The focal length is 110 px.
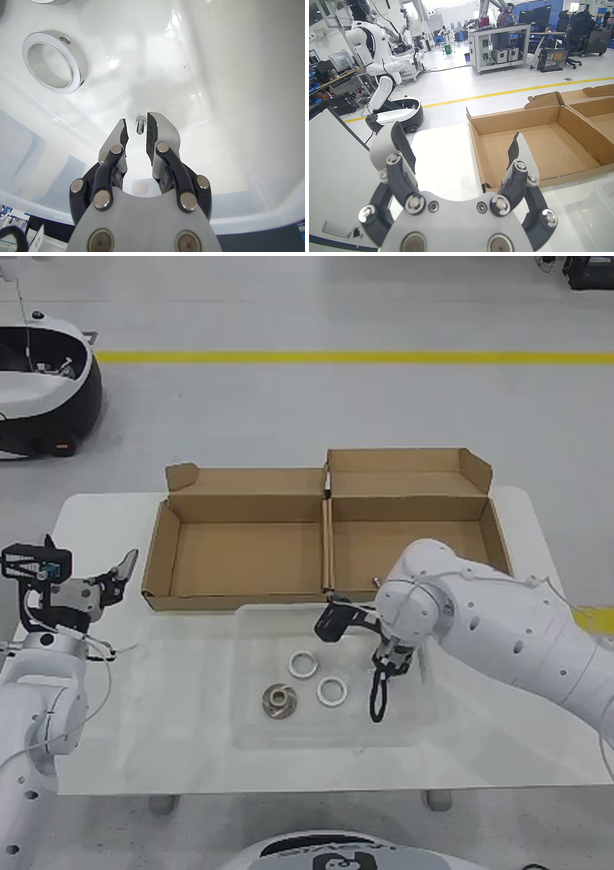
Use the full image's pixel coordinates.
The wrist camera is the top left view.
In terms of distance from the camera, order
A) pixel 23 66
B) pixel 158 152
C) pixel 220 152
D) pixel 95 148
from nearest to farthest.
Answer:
pixel 158 152 < pixel 23 66 < pixel 220 152 < pixel 95 148

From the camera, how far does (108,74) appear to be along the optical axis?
10.6 centimetres

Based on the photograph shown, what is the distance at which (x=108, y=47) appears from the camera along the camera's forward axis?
3.56 inches

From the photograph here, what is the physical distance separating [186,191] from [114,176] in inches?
1.75

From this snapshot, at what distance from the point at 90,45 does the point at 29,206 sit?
155 millimetres

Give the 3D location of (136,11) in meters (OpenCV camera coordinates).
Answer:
(-0.008, -0.074, 0.074)

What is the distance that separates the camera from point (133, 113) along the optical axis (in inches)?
5.34

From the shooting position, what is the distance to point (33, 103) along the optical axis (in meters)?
0.135

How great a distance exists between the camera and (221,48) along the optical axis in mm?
84

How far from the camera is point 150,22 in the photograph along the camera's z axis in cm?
7.8

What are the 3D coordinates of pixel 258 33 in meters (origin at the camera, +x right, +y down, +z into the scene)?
(0.080, -0.063, 0.072)

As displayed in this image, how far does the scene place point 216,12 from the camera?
0.229 feet

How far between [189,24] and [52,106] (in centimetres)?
16.6

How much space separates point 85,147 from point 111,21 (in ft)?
0.601

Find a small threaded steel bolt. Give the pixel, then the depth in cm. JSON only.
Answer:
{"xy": [139, 125], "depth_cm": 13.2}

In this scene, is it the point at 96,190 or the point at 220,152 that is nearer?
the point at 96,190

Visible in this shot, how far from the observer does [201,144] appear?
0.165 meters

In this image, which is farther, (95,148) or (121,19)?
(95,148)
